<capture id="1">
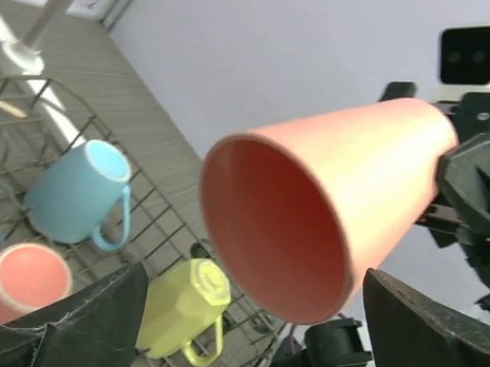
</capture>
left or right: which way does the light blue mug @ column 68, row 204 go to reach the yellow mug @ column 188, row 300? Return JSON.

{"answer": "right"}

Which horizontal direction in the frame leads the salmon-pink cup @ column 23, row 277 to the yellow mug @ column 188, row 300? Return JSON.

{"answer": "right"}

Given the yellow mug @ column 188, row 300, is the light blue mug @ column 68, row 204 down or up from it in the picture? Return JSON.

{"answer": "up"}

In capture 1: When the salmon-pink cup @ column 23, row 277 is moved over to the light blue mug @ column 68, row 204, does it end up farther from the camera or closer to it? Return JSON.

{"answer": "farther"}

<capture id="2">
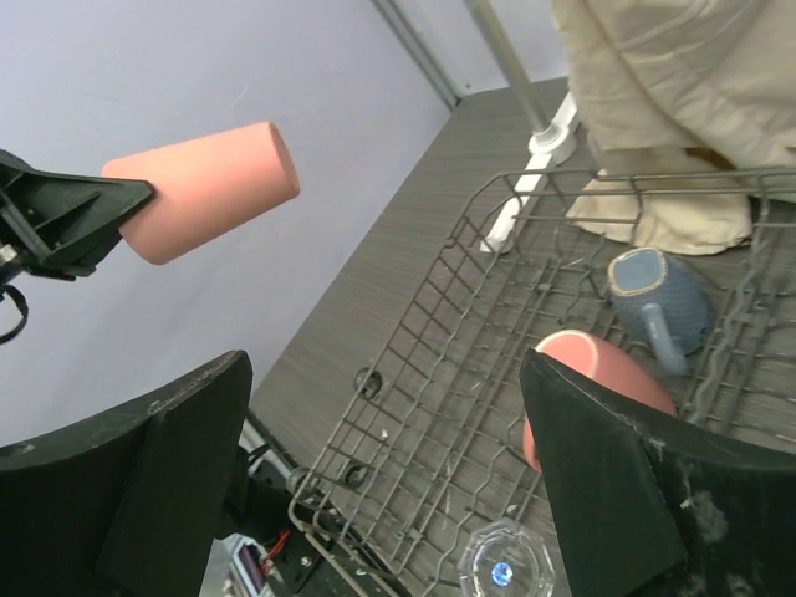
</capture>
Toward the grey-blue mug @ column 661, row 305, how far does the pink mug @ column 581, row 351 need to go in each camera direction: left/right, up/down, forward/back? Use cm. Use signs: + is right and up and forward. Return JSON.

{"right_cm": 6.9, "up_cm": 3.2, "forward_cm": 2.2}

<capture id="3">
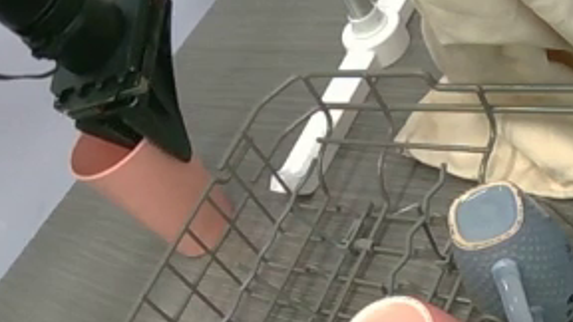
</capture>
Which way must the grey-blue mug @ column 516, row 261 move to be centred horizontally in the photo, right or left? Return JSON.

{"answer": "left"}

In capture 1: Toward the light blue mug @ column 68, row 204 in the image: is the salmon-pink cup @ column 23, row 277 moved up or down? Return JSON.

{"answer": "up"}

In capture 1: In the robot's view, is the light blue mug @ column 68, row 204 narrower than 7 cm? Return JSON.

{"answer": false}

